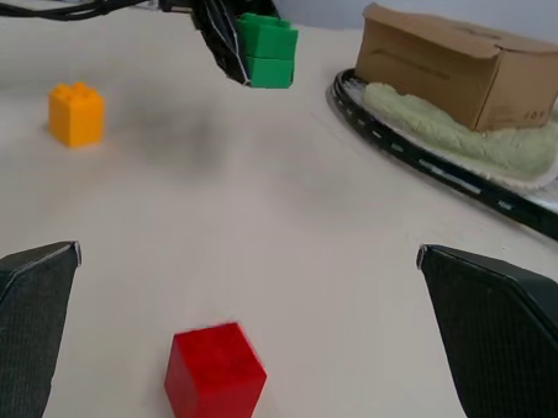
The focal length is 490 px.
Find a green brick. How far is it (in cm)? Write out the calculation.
Position in the image: (268, 37)
Edges: (241, 34), (296, 41)
Size in the image = √((296 - 241)² + (41 - 34)²) = 55 px
Actual size ≈ 3.6 cm
Distance from the camera = focal length · actual size / size in the image = 490 · 3.6 / 55 = 32.1 cm
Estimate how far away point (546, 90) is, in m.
0.52
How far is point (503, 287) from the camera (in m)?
0.07
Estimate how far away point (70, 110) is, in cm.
35.2
